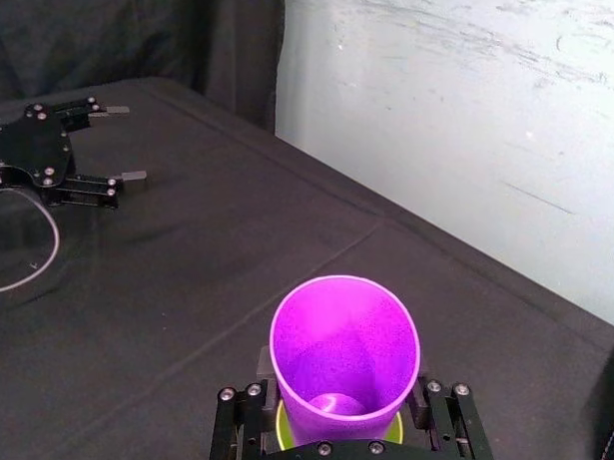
Operator: Farther one, the spot at pixel column 543, row 389 or the spot at pixel column 113, row 441? Tell me briefly.
Robot: the spot at pixel column 543, row 389
Operator: Depth to the spot at pixel column 534, row 423, please. Tell me briefly.
Robot: 28.3 centimeters or so.
Operator: What's the z-distance of the spot at pixel column 67, row 447 from the camera? Tell me briefly.
Robot: 25.4 centimeters from the camera.
Operator: Tell me the distance from the viewpoint to the spot at pixel column 405, row 159. Tell me briefly.
Robot: The camera is 77.8 centimeters from the spot at pixel column 405, row 159.
Operator: What's the depth of the spot at pixel column 80, row 126 in this frame? Tell me briefly.
Robot: Somewhere near 34.9 centimeters.
Operator: Report the point-to-point distance between the spot at pixel column 7, row 301 and the spot at pixel column 113, row 441. Tell me briefly.
Robot: It's about 17.2 centimeters.
Operator: what is distance of the spot at pixel column 7, row 301 to the camera
Tell me briefly.
Robot: Close to 34.0 centimeters.
Operator: Estimate the true distance between the spot at pixel column 80, row 126 and the spot at pixel column 543, row 389. Tell me briefly.
Robot: 44.8 centimeters or so.
